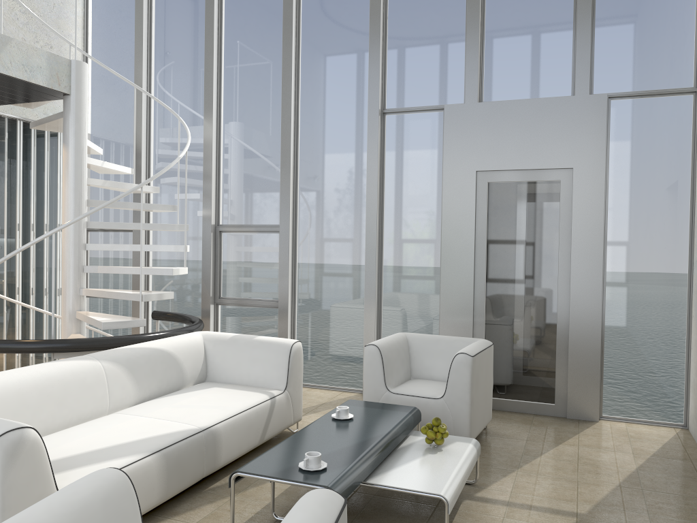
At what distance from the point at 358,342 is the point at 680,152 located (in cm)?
322

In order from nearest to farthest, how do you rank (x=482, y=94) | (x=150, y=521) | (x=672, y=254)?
(x=150, y=521) < (x=672, y=254) < (x=482, y=94)

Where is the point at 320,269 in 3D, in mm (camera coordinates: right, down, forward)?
(-274, 78, 6001)

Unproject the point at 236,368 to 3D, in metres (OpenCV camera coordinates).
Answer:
(-0.84, 0.80, 4.51)

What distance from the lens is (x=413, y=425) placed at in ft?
12.1

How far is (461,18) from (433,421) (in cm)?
375

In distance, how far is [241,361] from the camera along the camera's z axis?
4.51m

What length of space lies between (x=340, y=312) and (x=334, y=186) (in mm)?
1233

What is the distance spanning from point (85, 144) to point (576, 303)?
14.7 ft

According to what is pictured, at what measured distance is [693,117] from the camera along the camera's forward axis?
15.8 feet

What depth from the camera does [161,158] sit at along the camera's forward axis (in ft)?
21.9

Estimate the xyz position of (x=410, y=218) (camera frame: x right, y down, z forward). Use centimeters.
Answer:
(58, -41, 567)

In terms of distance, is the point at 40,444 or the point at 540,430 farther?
the point at 540,430

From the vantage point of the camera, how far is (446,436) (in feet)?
11.1

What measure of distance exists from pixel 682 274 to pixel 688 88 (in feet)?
4.87

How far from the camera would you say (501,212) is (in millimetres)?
5282

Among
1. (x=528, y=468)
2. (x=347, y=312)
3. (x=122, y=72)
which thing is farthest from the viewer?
(x=122, y=72)

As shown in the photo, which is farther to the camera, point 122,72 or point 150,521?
point 122,72

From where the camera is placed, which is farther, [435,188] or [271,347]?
[435,188]

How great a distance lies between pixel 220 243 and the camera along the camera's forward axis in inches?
253

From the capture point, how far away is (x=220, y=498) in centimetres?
334

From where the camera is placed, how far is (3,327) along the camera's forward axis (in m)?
6.20

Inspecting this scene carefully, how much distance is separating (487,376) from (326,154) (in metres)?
2.73
